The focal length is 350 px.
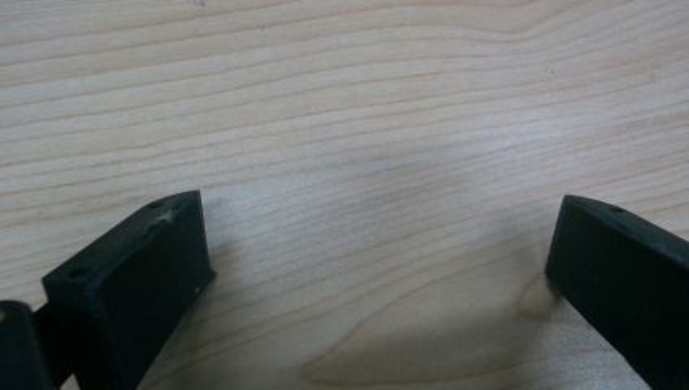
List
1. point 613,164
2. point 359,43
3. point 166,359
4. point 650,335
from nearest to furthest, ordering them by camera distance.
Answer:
point 650,335 → point 166,359 → point 613,164 → point 359,43

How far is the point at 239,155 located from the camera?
4.59 inches

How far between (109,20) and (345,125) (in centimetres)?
10.7

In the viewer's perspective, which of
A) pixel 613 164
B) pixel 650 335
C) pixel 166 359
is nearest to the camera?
pixel 650 335

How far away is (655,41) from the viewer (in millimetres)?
133

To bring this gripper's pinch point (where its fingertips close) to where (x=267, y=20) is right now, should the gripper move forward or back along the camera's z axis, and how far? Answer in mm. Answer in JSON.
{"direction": "forward", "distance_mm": 27}

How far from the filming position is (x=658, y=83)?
126 millimetres

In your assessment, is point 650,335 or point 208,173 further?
point 208,173

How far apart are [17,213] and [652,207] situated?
0.197m

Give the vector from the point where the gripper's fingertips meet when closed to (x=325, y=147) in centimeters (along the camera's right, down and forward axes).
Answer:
(-1.6, -2.3, 0.4)

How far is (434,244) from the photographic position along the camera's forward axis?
105 millimetres

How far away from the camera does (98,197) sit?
111mm

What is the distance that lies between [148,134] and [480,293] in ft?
0.386

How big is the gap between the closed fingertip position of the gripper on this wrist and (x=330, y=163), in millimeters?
23

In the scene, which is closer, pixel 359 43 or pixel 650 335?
pixel 650 335

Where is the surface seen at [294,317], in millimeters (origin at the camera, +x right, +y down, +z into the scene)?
(-14, 34, 97)

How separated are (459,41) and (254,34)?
79mm

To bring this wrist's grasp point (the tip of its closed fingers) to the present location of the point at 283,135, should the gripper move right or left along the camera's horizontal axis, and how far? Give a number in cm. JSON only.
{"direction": "left", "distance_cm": 3.0}

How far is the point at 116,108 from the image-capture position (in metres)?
0.124

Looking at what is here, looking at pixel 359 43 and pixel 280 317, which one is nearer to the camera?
pixel 280 317

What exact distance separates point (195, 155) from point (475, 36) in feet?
0.371

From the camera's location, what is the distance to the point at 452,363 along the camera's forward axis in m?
0.092

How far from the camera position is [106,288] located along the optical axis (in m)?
0.056

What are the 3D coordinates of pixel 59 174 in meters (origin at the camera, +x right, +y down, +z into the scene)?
(-0.093, -0.007, 0.114)

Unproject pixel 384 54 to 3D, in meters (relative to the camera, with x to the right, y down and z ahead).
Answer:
(0.015, -0.053, 0.133)

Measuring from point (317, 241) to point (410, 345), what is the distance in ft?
0.126

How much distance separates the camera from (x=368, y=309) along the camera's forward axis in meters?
0.097
